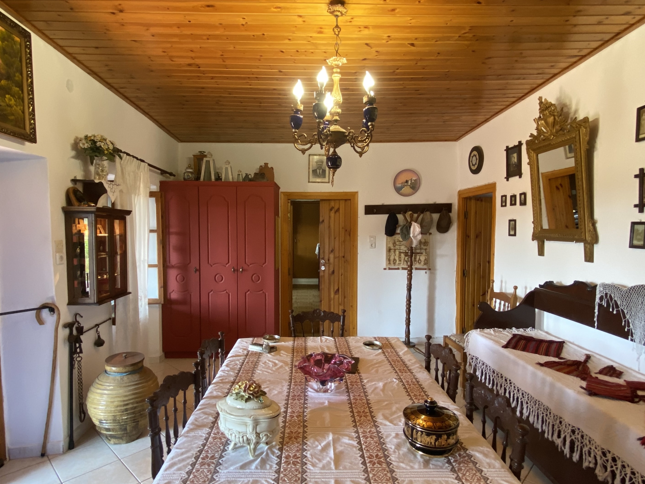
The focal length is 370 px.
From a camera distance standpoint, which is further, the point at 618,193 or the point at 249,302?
the point at 249,302

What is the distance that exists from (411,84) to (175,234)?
9.25ft

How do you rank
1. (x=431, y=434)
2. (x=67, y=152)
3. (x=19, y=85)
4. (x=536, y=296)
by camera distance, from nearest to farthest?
1. (x=431, y=434)
2. (x=19, y=85)
3. (x=67, y=152)
4. (x=536, y=296)

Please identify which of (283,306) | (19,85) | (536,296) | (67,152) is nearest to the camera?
(19,85)

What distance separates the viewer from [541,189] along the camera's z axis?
3012 millimetres

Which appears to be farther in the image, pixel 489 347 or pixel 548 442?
pixel 489 347

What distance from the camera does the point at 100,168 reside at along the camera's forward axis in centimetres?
272

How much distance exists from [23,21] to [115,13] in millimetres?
561

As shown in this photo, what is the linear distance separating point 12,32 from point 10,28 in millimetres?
21

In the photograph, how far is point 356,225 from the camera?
190 inches

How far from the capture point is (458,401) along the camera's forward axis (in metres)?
3.26

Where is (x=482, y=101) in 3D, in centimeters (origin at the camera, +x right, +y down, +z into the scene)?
(145, -127, 348)

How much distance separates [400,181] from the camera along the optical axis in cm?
482

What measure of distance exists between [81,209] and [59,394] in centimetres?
123

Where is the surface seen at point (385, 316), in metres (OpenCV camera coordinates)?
(0.81, 0.98, 4.88)

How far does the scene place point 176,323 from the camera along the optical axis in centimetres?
412

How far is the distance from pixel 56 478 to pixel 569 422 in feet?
9.65

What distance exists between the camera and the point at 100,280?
271 centimetres

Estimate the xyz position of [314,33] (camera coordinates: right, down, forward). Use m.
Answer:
(-0.05, -1.25, 2.31)

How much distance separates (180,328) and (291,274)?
5.04ft

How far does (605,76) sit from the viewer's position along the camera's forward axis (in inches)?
96.8

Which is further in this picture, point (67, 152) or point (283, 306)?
point (283, 306)

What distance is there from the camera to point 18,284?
233cm
